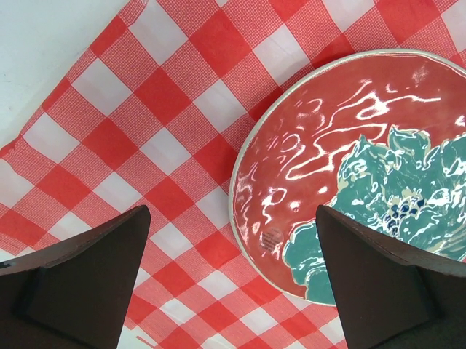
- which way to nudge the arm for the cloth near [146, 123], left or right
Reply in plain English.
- left
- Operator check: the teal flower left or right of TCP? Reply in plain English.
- Right for the teal flower.
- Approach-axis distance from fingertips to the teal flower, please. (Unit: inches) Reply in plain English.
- The teal flower is 2.5in ahead.
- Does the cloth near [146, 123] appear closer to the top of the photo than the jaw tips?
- Yes.
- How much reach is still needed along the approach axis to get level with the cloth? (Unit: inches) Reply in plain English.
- Estimated 3.5in.
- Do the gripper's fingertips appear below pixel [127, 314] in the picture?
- No.
